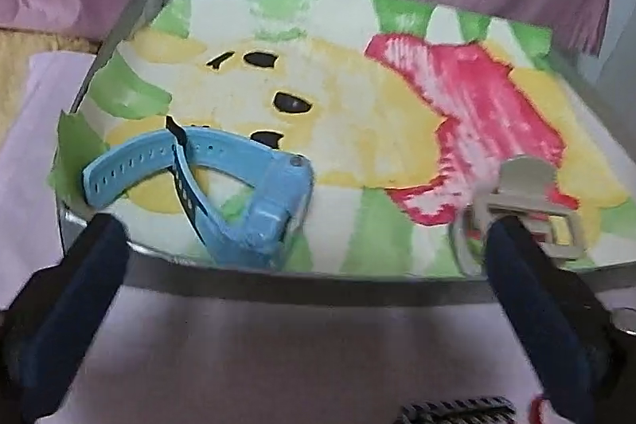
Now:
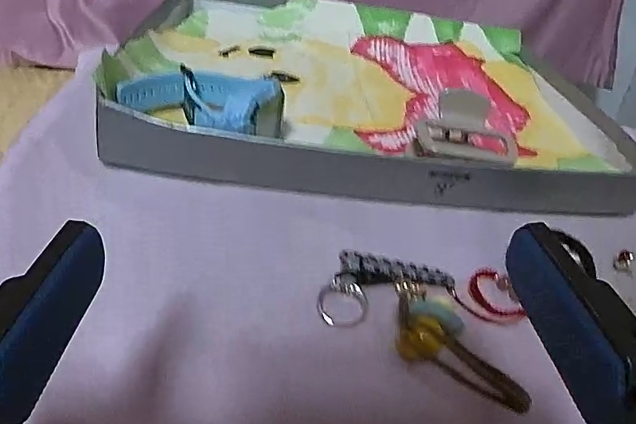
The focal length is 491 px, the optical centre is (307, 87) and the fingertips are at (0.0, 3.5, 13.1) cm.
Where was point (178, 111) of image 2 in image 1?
[168, 184]
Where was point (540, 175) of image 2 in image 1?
[605, 271]
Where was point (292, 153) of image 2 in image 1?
[333, 285]
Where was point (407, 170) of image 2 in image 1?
[466, 288]
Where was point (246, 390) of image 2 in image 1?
out of view
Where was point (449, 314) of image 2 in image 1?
out of view
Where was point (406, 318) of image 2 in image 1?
out of view
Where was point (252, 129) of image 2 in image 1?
[282, 251]
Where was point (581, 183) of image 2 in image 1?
out of view
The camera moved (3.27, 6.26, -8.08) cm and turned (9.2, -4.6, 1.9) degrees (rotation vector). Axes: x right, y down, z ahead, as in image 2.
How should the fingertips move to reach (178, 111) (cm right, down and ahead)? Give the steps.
In image 1: (168, 184)
Lens distortion: small
Without the rotation = (168, 184) rotated by (-9.2, 4.6, -1.9) degrees = (209, 271)
Shift in y = 271 - 111 = 160 px
Pixels from centre = 271 - 87 = 184 px
Depth = (focal length * move down - pixels from centre * move ahead) / shift = (491 * 6.26 - 184 * (-8.08)) / 160 = (3073.66 - (-1486.72)) / 160 = 4560.38 / 160 = 28.5 cm
Right of the camera: about -7.7 cm
Down from the camera: about 1.4 cm
Offset = (right, down, depth) - fingertips = (-7.7, 1.4, 28.5) - (0.0, 3.5, 13.1) = (-7.7, -2.1, 15.4) cm
Between the fingers? no
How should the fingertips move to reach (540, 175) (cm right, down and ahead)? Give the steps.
In image 1: (605, 271)
Lens distortion: too large to triangulate
Depth: about 24.3 cm
Right of the camera: about 12.7 cm
Down from the camera: about 4.8 cm
Offset = (right, down, depth) - fingertips = (12.7, 4.8, 24.3) - (0.0, 3.5, 13.1) = (12.7, 1.3, 11.2) cm
Between the fingers? no
